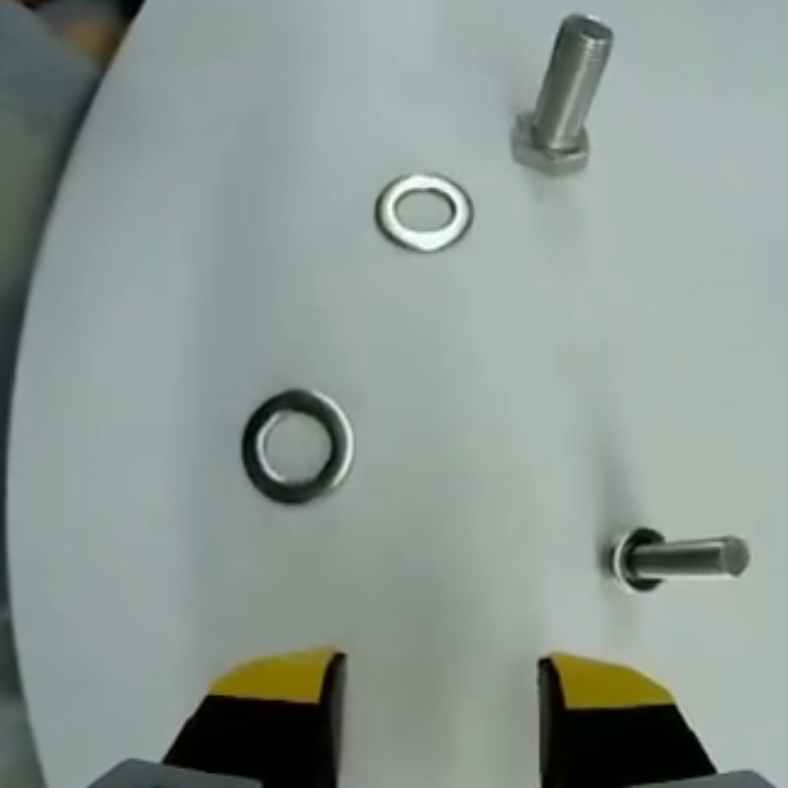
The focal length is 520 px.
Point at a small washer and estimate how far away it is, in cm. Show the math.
Position in the image: (318, 408)
Edges: (297, 391), (297, 503)
Apparent size = 503 - 391 = 112 px
True size ~ 3.5 cm
Distance = focal length * true size / apparent size = 520 * 3.5 / 112 = 16.2 cm
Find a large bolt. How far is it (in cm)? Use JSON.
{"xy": [545, 135], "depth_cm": 17.3}
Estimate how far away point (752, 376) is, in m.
0.17
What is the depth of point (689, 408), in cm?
16.5
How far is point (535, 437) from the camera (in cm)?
16.1
